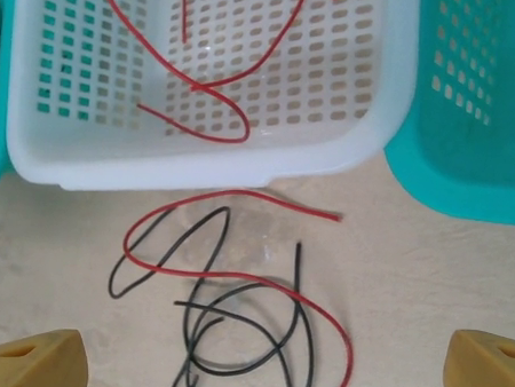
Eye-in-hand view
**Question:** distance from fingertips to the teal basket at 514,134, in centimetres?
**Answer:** 20.8 cm.

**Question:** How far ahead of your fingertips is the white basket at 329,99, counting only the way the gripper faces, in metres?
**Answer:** 0.218 m.

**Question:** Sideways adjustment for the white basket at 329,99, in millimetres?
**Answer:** Right: 40 mm.

